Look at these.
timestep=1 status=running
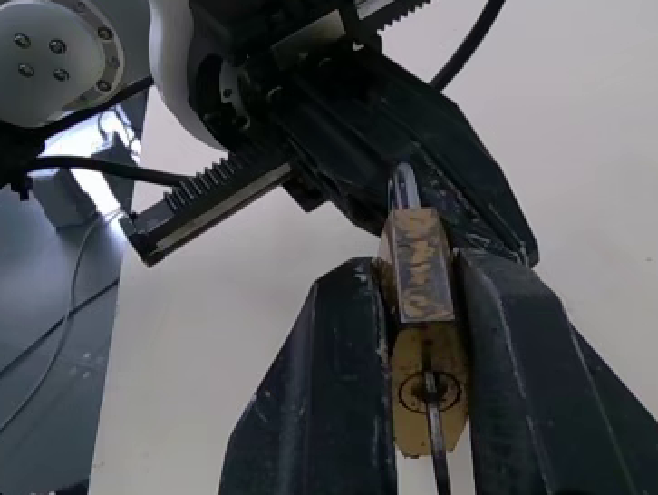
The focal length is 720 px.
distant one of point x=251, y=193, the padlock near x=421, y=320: Point x=251, y=193
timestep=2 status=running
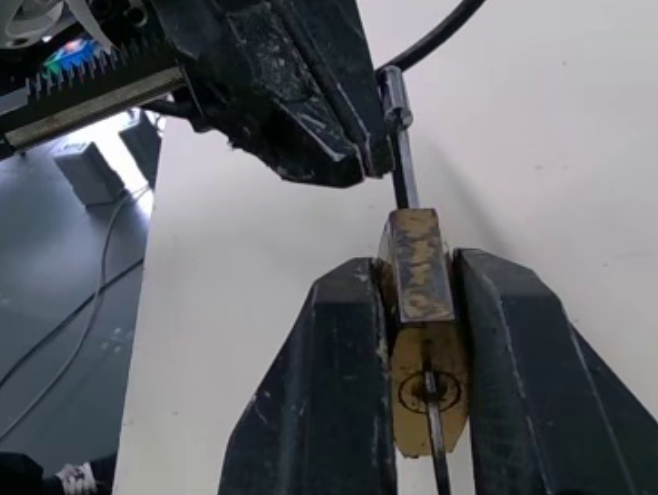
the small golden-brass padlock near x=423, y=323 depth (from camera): 85 mm
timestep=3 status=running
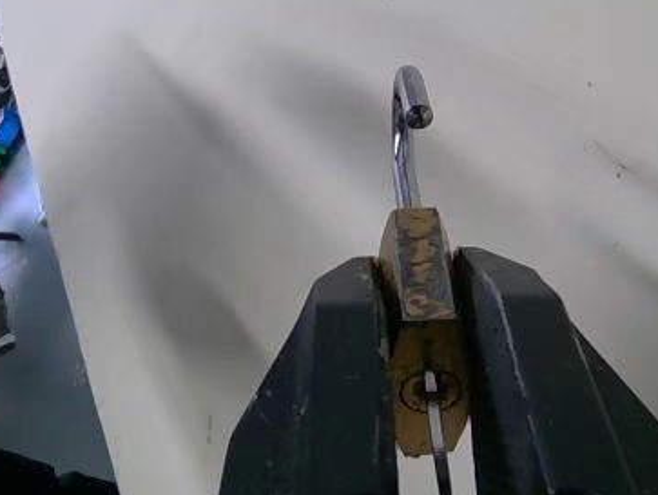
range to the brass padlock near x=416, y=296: 88 mm
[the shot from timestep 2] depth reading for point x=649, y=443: 65 mm
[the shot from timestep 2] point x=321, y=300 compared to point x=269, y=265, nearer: Point x=321, y=300
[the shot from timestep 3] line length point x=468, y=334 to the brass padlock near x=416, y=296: 8 mm
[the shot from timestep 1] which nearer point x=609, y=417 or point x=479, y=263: Point x=609, y=417
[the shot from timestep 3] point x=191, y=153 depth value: 263 mm
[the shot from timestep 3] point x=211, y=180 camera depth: 246 mm
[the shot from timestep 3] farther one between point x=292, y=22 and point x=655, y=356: Point x=292, y=22
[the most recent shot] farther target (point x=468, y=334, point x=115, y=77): Point x=115, y=77
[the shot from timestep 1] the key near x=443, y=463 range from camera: 89 mm
